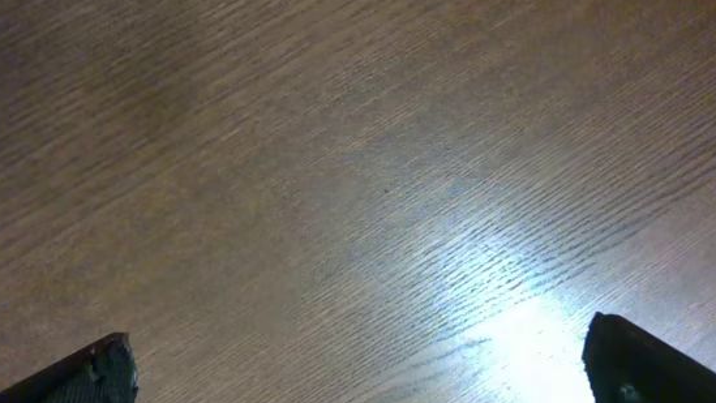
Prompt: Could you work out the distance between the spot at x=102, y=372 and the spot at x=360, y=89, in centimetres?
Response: 15.0 centimetres

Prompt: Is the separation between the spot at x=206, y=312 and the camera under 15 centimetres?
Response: no

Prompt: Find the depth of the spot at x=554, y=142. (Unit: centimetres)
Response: 22.3 centimetres

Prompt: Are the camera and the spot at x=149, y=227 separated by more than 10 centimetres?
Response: yes

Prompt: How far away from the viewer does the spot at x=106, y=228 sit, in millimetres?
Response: 176 millimetres

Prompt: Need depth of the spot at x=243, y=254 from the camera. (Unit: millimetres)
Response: 193 millimetres

